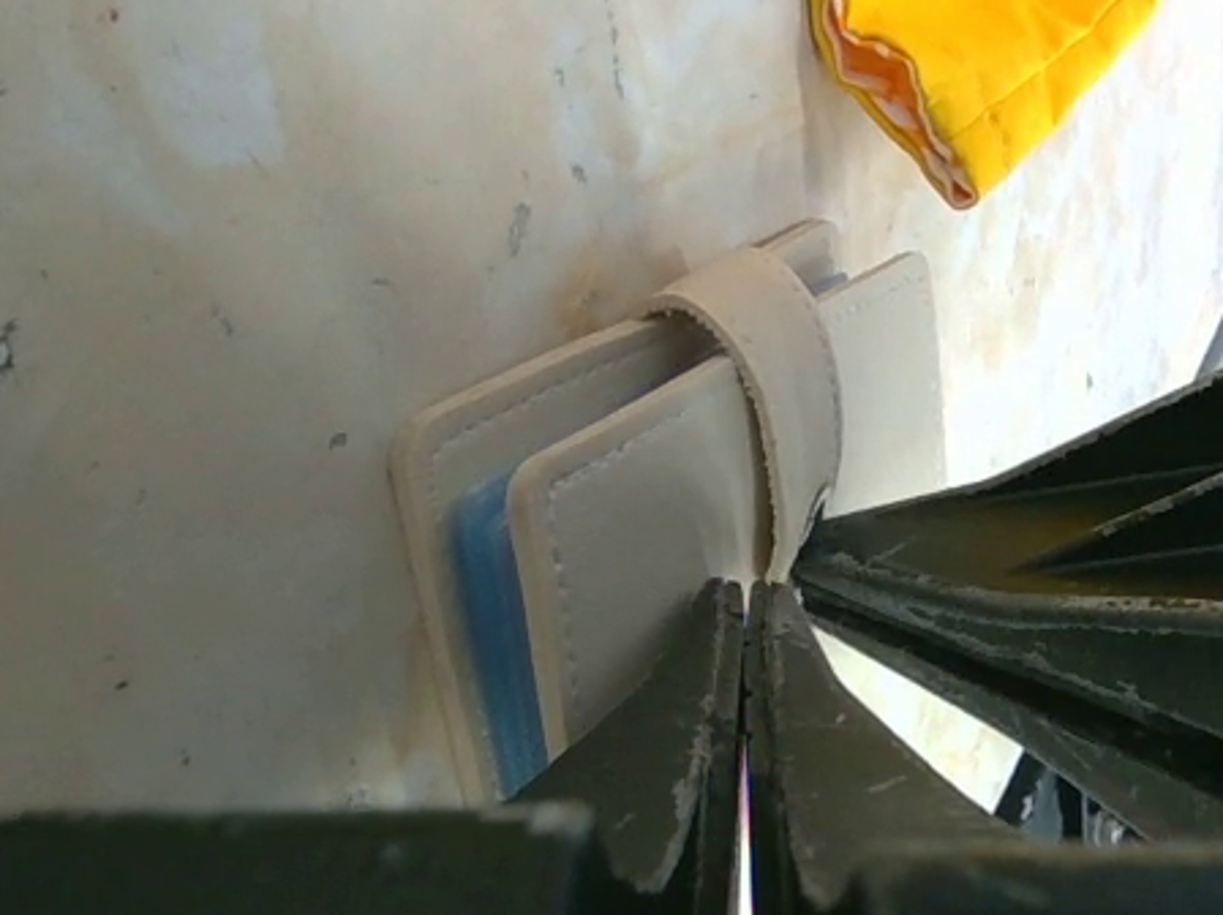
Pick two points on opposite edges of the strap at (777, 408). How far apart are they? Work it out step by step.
Real size: about 3.8 cm
Edges: (712, 261), (822, 510)
Apparent size = sqrt((822 - 712)^2 + (510 - 261)^2) = 272 px
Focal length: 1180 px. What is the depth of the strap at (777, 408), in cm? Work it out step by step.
Distance = focal length * real size / apparent size = 1180 * 3.8 / 272 = 16.5 cm
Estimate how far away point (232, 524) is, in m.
0.11
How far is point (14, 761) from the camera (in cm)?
9.2
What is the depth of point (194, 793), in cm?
10.7
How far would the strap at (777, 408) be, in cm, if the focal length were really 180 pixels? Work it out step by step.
Distance = focal length * real size / apparent size = 180 * 3.8 / 272 = 2.5 cm
